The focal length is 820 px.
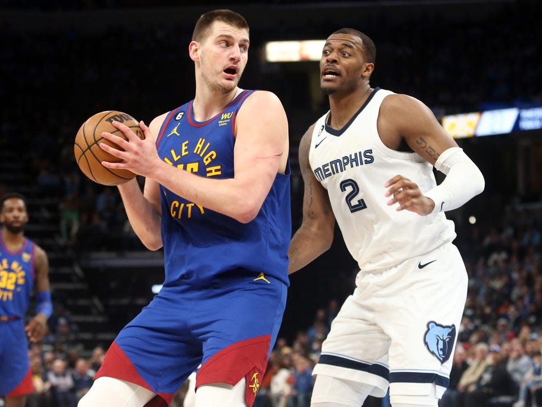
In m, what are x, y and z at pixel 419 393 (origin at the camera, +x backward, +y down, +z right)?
(-4.02, 0.93, 0.73)

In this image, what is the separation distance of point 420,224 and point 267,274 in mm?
1214

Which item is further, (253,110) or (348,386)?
(348,386)

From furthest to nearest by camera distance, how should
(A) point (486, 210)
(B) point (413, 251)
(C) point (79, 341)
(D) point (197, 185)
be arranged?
(A) point (486, 210) > (C) point (79, 341) > (B) point (413, 251) > (D) point (197, 185)

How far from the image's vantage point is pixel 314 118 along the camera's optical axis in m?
17.9

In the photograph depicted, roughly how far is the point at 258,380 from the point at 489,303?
13336 mm

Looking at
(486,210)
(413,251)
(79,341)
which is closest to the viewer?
(413,251)

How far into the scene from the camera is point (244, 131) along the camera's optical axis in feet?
11.0

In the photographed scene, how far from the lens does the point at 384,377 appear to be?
14.6 ft

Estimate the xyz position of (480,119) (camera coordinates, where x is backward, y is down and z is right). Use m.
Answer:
(-19.69, -2.02, 5.02)

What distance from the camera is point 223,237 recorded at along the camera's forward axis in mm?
3387

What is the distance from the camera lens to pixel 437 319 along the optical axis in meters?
4.16

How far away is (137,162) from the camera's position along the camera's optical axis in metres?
3.09

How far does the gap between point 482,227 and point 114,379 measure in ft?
62.1

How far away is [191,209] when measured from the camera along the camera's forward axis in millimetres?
3416

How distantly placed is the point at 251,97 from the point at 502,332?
1132 cm

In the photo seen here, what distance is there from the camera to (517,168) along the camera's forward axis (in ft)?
79.4

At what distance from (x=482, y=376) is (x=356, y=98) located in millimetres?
7694

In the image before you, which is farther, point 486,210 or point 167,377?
point 486,210

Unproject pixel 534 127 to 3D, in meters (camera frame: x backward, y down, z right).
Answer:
(-19.44, -1.80, 6.24)

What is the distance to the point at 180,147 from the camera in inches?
139

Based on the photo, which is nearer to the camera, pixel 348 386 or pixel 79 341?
pixel 348 386

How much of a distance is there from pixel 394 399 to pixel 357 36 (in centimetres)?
198
